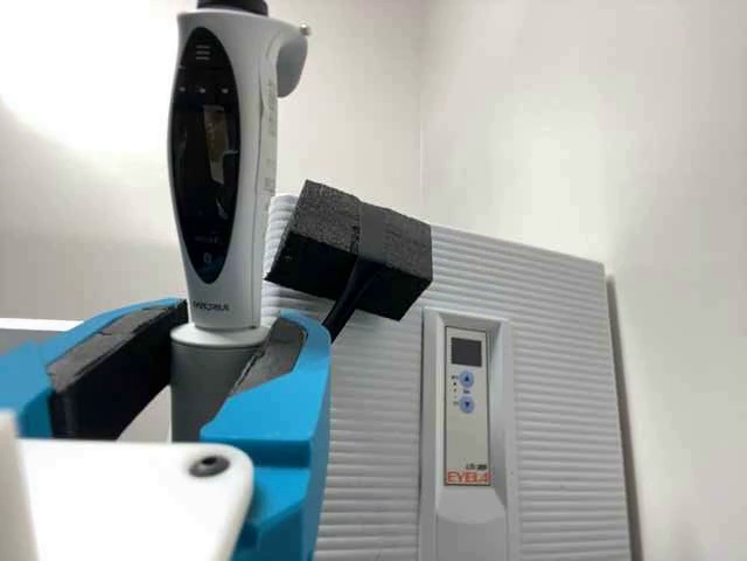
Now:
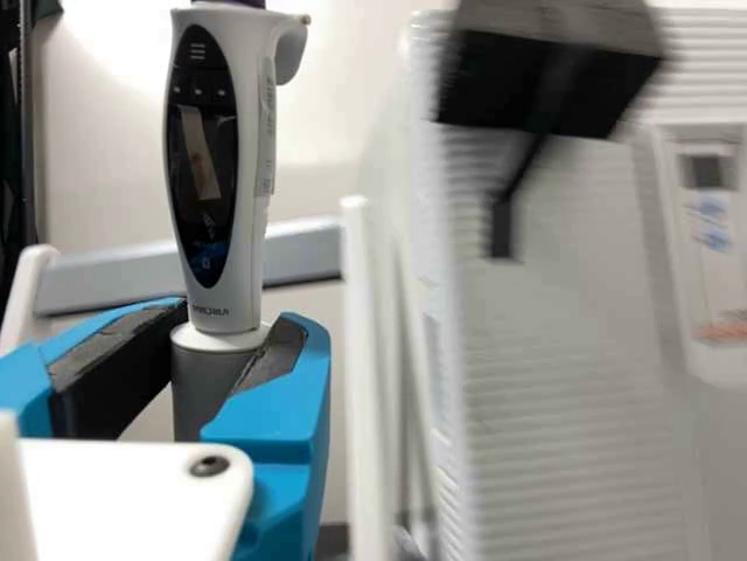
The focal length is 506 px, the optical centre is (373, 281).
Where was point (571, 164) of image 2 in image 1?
[374, 328]
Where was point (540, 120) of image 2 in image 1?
[347, 302]
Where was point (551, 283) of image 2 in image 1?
[342, 420]
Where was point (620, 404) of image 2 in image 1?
[376, 527]
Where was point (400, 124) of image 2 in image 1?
hidden
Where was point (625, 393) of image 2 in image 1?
[382, 517]
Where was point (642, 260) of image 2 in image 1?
[412, 411]
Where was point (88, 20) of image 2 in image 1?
out of view
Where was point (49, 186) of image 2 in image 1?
out of view
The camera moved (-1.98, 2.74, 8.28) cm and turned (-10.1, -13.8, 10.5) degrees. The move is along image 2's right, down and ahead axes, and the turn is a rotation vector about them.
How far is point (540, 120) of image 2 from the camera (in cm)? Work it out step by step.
Match in image 1: (347, 302)
Lens distortion: small
Corrected for the turn = (347, 302) rotated by (10.1, 13.8, -10.5) degrees = (466, 205)
Parallax in y = 205 - 120 = 85 px
Pixels from centre = 205 - 281 = -76 px
Depth = (focal length · move down - pixels from centre · move ahead) / parallax = (506 · 2.74 - (-76) · 8.28) / 85 = (1386.44 - (-629.28)) / 85 = 2015.72 / 85 = 23.7 cm
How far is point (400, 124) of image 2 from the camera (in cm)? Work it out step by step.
Match in image 1: hidden, so can't triangulate
Estimated depth ≈ 34.2 cm
